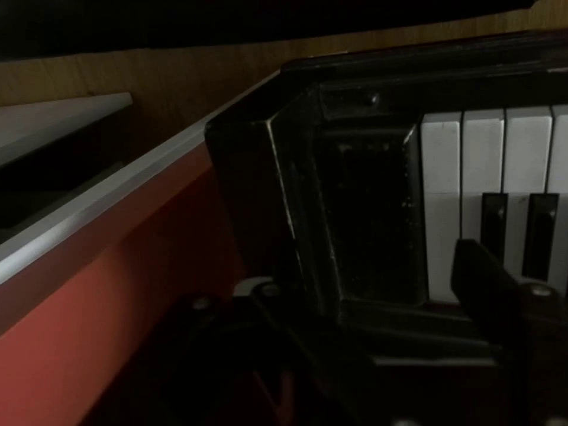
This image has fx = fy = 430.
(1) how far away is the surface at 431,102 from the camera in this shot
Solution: The surface at 431,102 sits about 26.6 cm away.
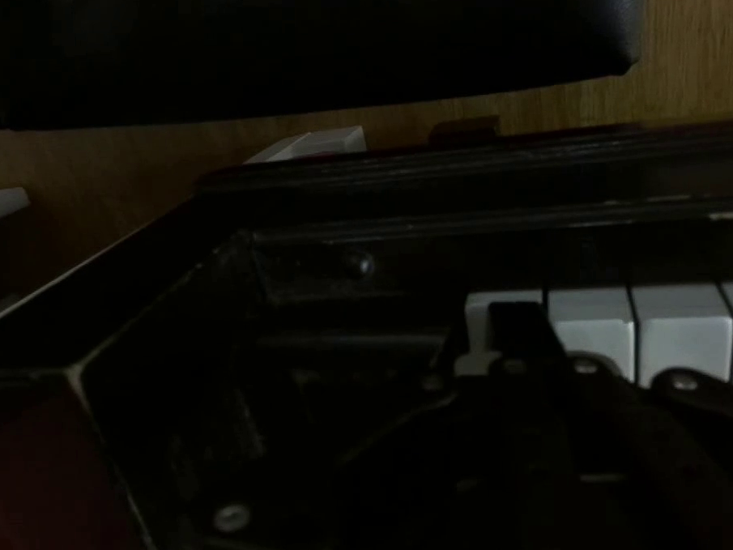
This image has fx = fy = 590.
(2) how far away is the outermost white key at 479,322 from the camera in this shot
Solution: The outermost white key at 479,322 sits about 16.8 cm away.
